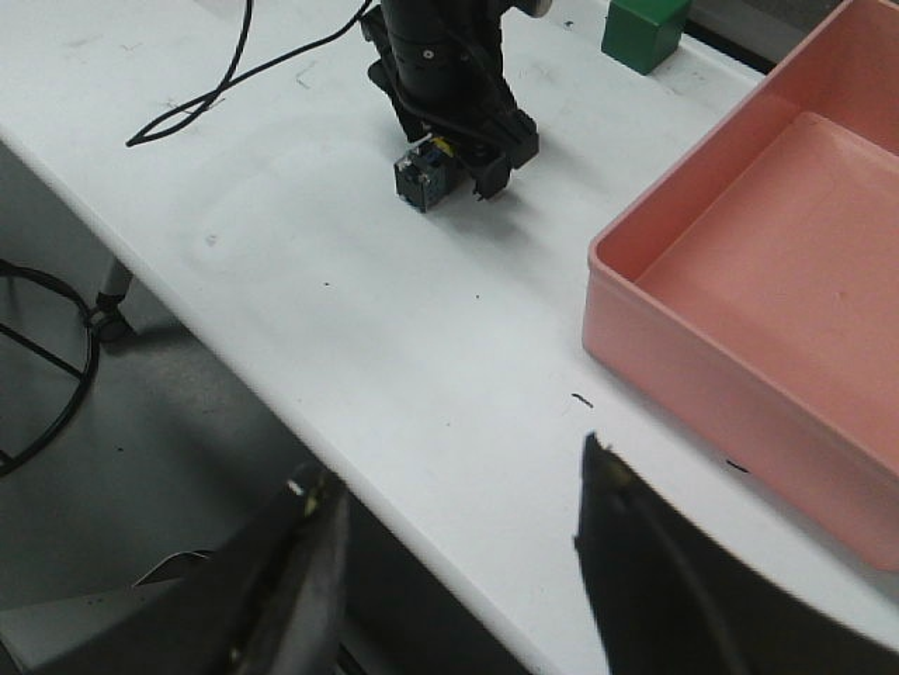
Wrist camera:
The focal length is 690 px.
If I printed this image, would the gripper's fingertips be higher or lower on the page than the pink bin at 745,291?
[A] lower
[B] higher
A

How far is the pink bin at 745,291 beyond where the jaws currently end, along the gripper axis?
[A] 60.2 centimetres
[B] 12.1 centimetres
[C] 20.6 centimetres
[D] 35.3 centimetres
D

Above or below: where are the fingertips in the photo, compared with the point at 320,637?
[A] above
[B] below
A

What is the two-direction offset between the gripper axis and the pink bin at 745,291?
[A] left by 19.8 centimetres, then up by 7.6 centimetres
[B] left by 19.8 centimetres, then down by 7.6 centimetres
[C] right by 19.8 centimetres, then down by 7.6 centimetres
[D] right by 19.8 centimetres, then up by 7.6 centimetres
C

